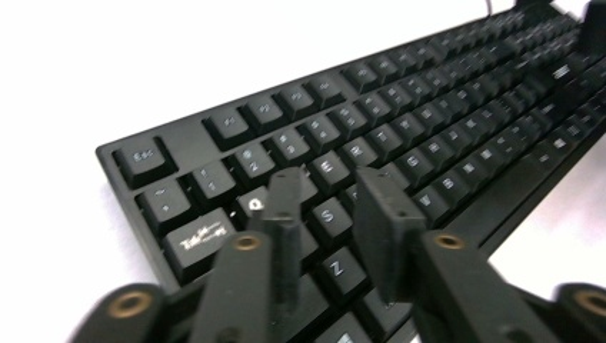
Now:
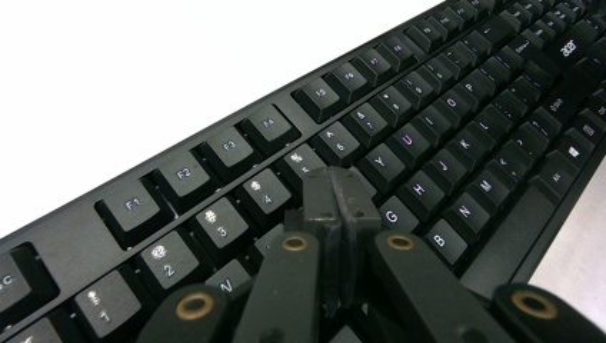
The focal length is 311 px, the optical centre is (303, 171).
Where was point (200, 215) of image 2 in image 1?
[276, 137]
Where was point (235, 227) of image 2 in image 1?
[299, 149]
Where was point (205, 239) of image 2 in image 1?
[277, 155]
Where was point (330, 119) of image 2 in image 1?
[369, 92]
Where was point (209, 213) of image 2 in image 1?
[282, 137]
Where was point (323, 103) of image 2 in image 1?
[363, 81]
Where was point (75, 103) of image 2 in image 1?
[177, 63]
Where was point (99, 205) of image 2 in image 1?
[205, 121]
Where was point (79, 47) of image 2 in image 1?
[180, 27]
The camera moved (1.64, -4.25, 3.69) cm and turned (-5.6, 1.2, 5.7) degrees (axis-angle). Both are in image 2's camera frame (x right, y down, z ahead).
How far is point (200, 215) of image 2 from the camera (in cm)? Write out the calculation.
Match in image 1: (276, 137)
Lens distortion: small
Corrected for the turn = (276, 137) rotated by (5.6, -1.2, -5.7) degrees = (264, 109)
Parallax in y = 109 − 215 = -106 px
Pixels from centre = 109 − 171 = -62 px
Depth = (focal length × move down − pixels from centre × move ahead) ÷ parallax = (311 × (-4.25) − (-62) × 3.69) ÷ (-106) = (-1321.75 − (-228.78)) ÷ (-106) = -1092.97 ÷ (-106) = 10.3 cm
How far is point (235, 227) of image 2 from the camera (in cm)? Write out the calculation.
Match in image 1: (299, 149)
Lens distortion: small
Corrected for the turn = (299, 149) rotated by (5.6, -1.2, -5.7) degrees = (289, 119)
Parallax in y = 119 − 227 = -108 px
Pixels from centre = 119 − 171 = -52 px
Depth = (focal length × move down − pixels from centre × move ahead) ÷ parallax = (311 × (-4.25) − (-52) × 3.69) ÷ (-108) = (-1321.75 − (-191.88)) ÷ (-108) = -1129.87 ÷ (-108) = 10.5 cm
